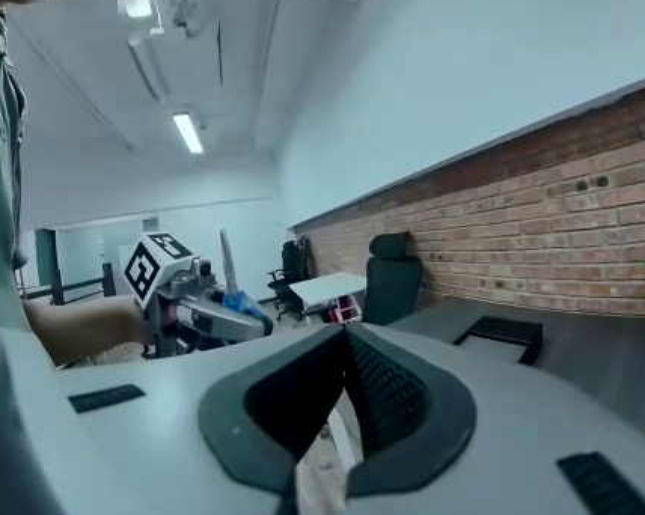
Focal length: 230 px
The depth at the surface at (x=517, y=238) is 27.3 in.
The estimated distance from the surface at (x=372, y=32) to the surface at (x=492, y=170) is 42.0 in.
The camera is separated from the surface at (x=445, y=306) by 39.0 in.
The camera is separated from the surface at (x=253, y=169) by 160.7 in.
Measured from the camera, the surface at (x=228, y=160) is 155.2 in away.
The distance between the lens and the surface at (x=492, y=170) is 28.1 in.
A straight line from the surface at (x=228, y=160) to the surface at (x=517, y=238) would be 177.3 in long.
